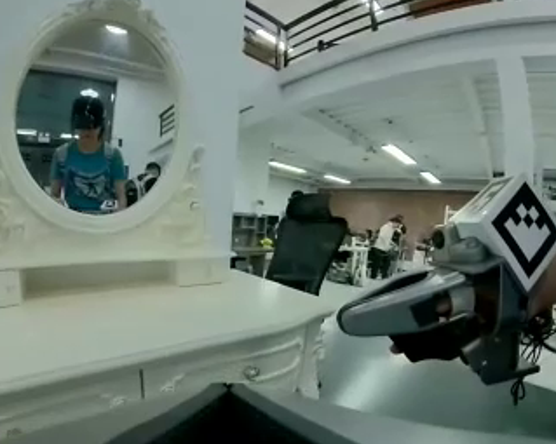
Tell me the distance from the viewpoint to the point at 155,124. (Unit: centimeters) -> Approximately 70.7 cm
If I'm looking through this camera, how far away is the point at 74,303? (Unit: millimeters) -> Approximately 422 mm
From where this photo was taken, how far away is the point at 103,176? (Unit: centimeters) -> Approximately 60.5 cm
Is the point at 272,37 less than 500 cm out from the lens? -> Yes
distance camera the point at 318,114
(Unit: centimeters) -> Approximately 380.6 cm
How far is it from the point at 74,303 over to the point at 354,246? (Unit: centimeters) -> Approximately 532.4 cm
